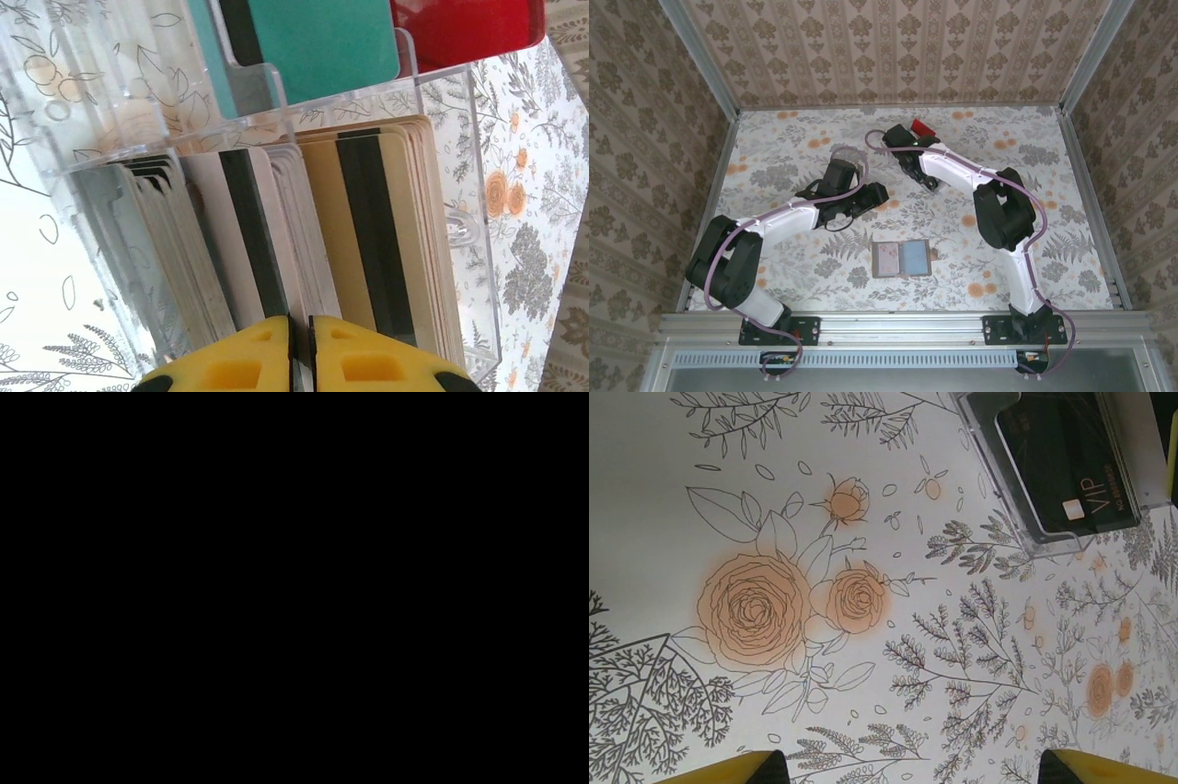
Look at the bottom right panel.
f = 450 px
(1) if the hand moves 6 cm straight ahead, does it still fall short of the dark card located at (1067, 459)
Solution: yes
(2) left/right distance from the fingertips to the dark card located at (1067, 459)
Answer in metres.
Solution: right: 0.069 m
